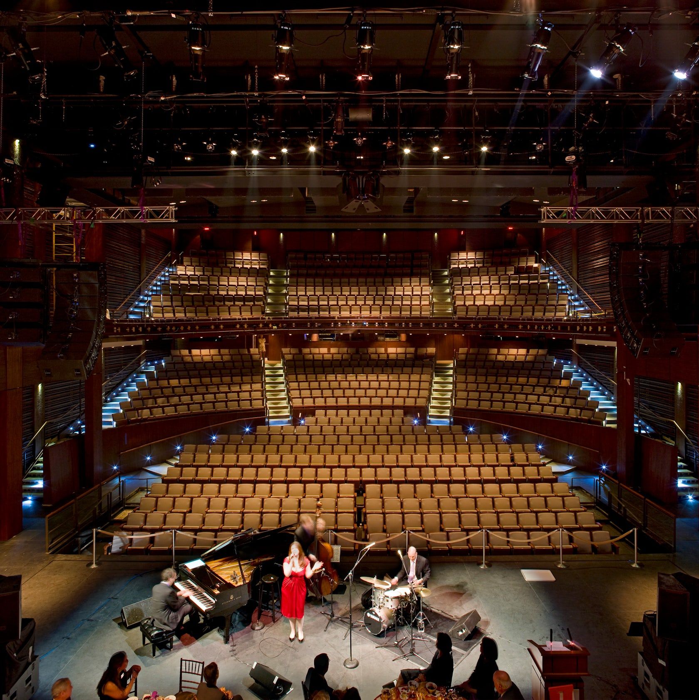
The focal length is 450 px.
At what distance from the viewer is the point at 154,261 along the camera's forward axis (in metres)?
14.2

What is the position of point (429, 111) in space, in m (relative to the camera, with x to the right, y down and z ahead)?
(1.26, -3.78, 7.11)

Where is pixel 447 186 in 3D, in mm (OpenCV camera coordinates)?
(1750, -2921, 8008)

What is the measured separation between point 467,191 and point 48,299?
7.83m

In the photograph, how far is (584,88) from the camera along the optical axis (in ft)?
22.7

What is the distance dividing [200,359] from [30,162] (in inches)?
320

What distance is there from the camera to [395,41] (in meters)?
6.10

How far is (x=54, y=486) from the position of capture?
781 centimetres

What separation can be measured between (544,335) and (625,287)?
838cm

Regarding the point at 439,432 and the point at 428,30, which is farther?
the point at 439,432

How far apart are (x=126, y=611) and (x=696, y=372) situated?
845cm

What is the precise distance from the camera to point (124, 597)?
16.4ft

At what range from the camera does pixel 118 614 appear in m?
4.68

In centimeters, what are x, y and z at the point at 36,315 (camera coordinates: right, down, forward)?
(-411, -45, 589)

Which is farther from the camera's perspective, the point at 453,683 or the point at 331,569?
the point at 331,569

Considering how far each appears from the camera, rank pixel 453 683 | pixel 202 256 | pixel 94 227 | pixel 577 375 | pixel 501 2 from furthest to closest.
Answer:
pixel 202 256
pixel 577 375
pixel 94 227
pixel 501 2
pixel 453 683

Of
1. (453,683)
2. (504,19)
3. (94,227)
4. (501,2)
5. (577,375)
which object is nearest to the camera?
(453,683)

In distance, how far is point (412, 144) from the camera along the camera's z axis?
7.20 metres

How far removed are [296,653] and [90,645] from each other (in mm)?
1976

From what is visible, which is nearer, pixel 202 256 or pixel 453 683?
pixel 453 683

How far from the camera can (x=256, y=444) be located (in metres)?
8.95

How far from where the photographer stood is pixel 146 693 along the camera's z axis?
342 cm

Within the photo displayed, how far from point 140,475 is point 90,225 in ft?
17.0
